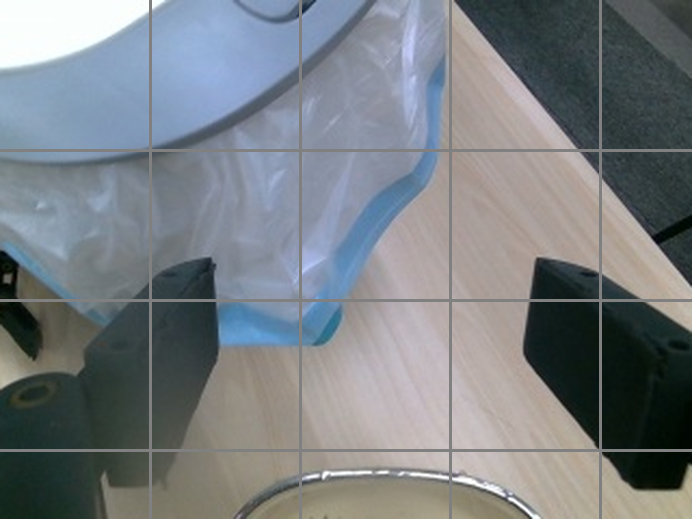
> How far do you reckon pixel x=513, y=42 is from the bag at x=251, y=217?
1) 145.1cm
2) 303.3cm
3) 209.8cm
1
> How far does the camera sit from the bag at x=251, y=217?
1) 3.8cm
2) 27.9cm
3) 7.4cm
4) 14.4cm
4
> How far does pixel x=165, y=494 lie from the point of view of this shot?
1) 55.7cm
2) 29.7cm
2
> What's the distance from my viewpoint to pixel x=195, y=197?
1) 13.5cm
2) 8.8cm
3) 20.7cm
1
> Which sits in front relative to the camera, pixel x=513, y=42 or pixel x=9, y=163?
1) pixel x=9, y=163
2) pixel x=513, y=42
1
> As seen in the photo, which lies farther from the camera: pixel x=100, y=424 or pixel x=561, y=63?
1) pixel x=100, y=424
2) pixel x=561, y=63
2
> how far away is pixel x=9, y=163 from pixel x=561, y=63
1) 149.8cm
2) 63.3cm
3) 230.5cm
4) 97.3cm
1
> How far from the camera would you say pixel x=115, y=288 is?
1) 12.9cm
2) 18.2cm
2
